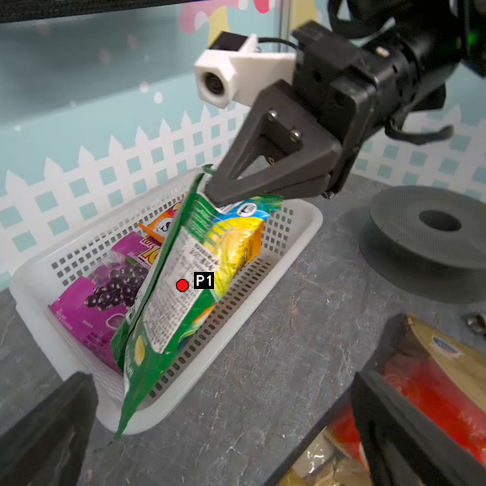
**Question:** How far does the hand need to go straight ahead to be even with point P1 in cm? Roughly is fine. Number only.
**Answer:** 7

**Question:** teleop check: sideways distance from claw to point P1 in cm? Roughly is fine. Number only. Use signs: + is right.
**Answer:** -2

